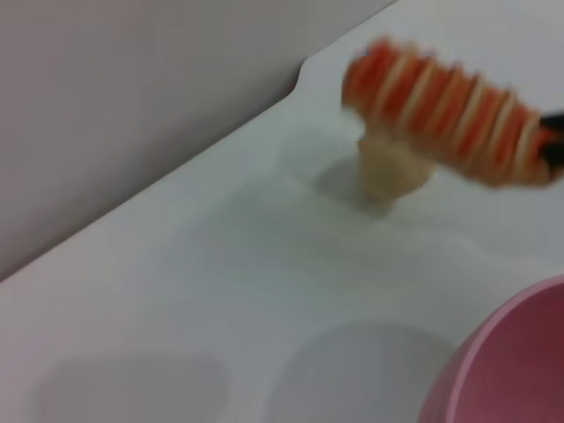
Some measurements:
Prompt: depth check: the spot at pixel x=454, y=20 vs the spot at pixel x=48, y=236, which is farther
Response: The spot at pixel x=454, y=20.

Prompt: Give me the range from the camera to the spot at pixel x=551, y=83. Roughly is fine.
Response: 51 cm.

Prompt: Figure out the depth difference between the spot at pixel x=503, y=54 and the closer spot at pixel x=313, y=350
Roughly is fine.
Response: 20 cm.

Prompt: Is the spot at pixel x=194, y=250 nearer than 70 cm to the camera or not?
Response: Yes.

Prompt: How far from the camera would you say the spot at pixel x=204, y=29 is? Roughly is fine.
Response: 38 cm.

Prompt: How far does the spot at pixel x=48, y=236 sit from the spot at pixel x=194, y=250? Roughly is fine.
Response: 11 cm.

